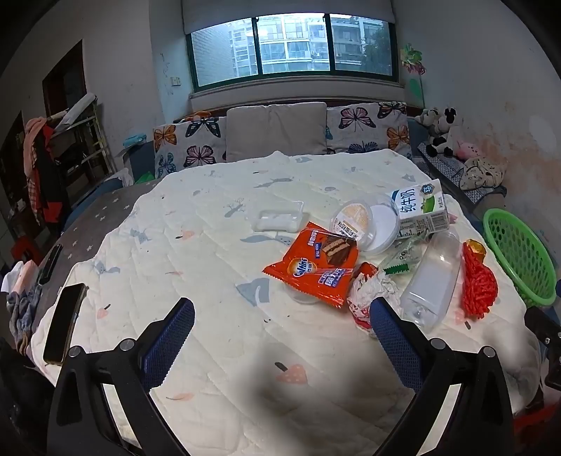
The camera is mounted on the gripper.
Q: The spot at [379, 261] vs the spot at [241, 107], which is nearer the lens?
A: spot at [379, 261]
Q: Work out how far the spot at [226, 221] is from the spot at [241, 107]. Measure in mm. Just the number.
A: 1052
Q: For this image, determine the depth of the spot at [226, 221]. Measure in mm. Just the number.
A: 379
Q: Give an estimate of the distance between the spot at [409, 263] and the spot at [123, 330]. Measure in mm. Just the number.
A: 359
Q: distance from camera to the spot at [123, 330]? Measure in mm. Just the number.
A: 213
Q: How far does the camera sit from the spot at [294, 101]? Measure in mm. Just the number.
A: 1527
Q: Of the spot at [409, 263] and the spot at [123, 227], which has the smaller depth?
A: spot at [409, 263]
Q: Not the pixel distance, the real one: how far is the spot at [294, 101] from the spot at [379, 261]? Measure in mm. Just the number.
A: 1716
